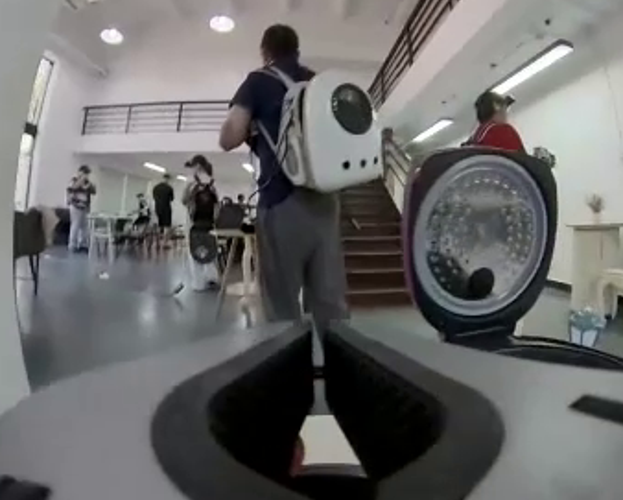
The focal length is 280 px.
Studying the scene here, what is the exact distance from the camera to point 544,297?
95.05 inches

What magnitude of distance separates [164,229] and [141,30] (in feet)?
16.906

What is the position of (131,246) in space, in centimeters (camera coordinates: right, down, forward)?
(-332.5, 6.2, 472.1)

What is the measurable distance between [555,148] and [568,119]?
1.183 feet

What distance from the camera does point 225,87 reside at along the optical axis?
220.52 inches

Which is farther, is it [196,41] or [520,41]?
[196,41]

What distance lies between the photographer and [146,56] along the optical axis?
5.092m

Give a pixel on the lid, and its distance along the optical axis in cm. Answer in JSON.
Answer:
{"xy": [478, 248], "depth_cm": 37.2}

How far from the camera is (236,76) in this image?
18.261 feet

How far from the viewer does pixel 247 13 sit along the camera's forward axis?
5.049 metres

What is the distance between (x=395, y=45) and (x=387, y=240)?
129.23 inches

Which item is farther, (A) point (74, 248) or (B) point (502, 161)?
(A) point (74, 248)

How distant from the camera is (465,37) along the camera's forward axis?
1.763 meters

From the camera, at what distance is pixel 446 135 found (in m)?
4.322

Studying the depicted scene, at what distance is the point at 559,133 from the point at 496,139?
1748mm

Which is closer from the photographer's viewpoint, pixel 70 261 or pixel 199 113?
pixel 70 261

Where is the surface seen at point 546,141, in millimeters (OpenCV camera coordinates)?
(2682, -1080, 2389)

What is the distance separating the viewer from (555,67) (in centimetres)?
195.4
